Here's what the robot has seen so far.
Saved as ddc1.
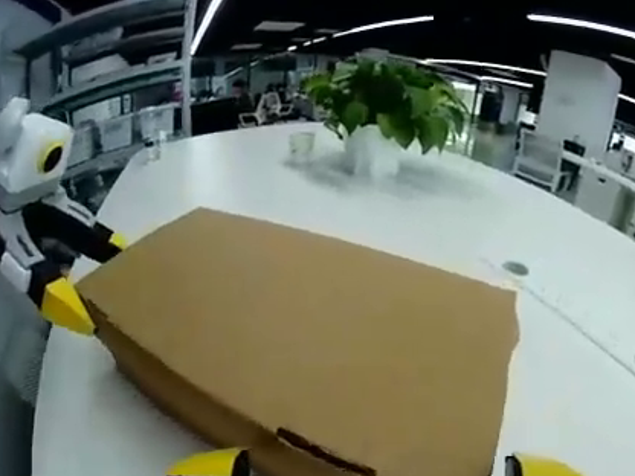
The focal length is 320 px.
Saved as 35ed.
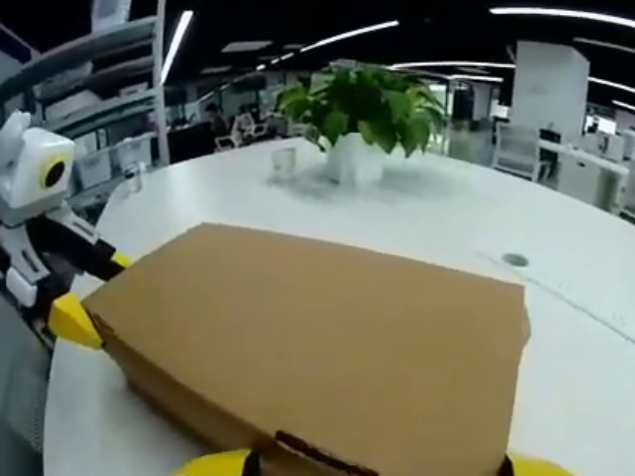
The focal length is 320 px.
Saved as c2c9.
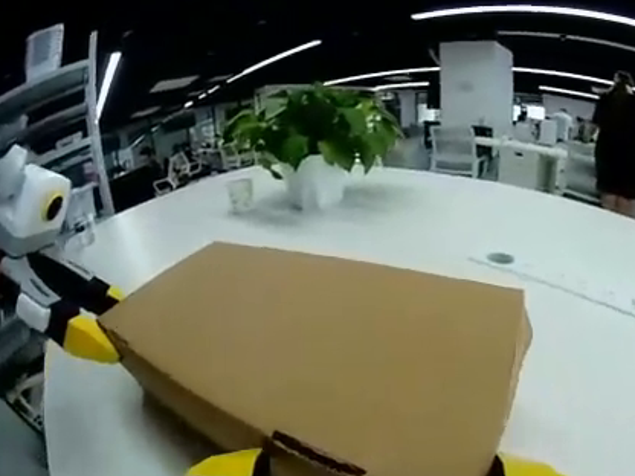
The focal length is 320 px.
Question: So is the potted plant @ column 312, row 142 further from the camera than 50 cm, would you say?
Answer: Yes

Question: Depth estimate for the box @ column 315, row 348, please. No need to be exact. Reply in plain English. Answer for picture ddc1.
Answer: The camera's distance to the box @ column 315, row 348 comes out to 14 cm.

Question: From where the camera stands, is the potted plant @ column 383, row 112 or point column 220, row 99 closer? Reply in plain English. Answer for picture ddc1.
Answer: Measured from the camera, the closer of the potted plant @ column 383, row 112 and point column 220, row 99 is the potted plant @ column 383, row 112.

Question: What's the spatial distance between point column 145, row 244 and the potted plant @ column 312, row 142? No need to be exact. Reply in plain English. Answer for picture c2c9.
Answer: Measured in 3D, the distance from point column 145, row 244 to the potted plant @ column 312, row 142 is 47 cm.

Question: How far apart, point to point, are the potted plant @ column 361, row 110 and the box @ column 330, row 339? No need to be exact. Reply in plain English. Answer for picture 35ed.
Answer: A straight line from the potted plant @ column 361, row 110 to the box @ column 330, row 339 would be 60 cm long.

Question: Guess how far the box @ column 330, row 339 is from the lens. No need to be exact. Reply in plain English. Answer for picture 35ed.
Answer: By my estimate, the box @ column 330, row 339 is 14 cm from the camera.

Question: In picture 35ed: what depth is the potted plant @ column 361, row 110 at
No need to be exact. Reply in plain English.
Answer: The potted plant @ column 361, row 110 has a depth from the camera of 64 cm.

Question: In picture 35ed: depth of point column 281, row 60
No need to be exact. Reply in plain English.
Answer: Measured from the camera, point column 281, row 60 is 602 cm away.

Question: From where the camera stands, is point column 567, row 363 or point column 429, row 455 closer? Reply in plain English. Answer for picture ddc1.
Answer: Between point column 567, row 363 and point column 429, row 455, the one closer to the camera is point column 429, row 455.

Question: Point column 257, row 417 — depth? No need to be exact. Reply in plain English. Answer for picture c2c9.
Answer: Measured from the camera, point column 257, row 417 is 11 cm away.

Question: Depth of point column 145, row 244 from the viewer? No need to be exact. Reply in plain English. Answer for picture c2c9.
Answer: Point column 145, row 244 has a depth from the camera of 74 cm.

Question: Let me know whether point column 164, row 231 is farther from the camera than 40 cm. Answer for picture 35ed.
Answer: Yes

